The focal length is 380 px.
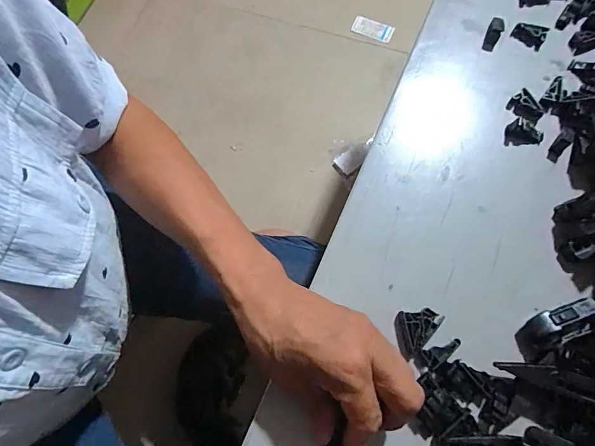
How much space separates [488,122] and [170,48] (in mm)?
914

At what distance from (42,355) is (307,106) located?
92.0cm

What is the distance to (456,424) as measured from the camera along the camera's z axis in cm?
25.3

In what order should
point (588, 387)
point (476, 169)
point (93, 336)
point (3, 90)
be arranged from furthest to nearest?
point (476, 169) → point (93, 336) → point (588, 387) → point (3, 90)

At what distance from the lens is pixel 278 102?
103.3 centimetres

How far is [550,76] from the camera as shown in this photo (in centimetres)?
35.6

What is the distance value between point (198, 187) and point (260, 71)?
83.9cm

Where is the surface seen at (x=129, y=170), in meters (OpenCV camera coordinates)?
(-0.132, -0.041, 0.300)

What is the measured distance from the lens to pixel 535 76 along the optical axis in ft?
1.16

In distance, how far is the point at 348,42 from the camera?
3.473 feet

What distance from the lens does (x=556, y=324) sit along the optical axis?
0.27 meters

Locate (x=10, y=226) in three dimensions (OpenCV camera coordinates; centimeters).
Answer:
(-14.3, 0.2, 19.1)

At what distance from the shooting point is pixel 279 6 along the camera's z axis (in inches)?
55.33

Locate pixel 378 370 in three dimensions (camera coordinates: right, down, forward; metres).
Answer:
(0.047, 0.085, 0.220)

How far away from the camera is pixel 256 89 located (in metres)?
1.03

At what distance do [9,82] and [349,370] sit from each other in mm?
239

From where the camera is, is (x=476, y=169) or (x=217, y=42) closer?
(x=476, y=169)

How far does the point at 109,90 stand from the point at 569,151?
37.2 cm

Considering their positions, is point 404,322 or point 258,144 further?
point 258,144

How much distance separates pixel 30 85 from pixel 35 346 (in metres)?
0.15

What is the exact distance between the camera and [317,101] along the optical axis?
1.05 metres

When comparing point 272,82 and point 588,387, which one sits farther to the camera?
point 272,82

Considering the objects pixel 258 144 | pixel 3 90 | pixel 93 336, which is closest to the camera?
pixel 3 90
